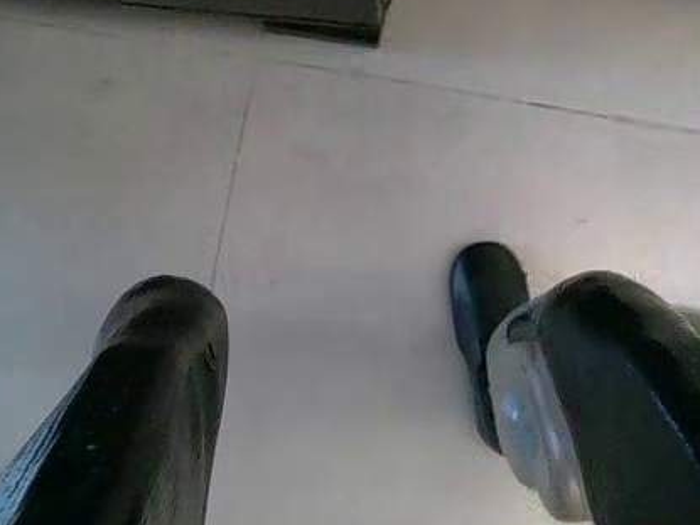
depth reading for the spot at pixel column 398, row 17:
24.9 inches
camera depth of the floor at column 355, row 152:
24.9 inches
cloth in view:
no
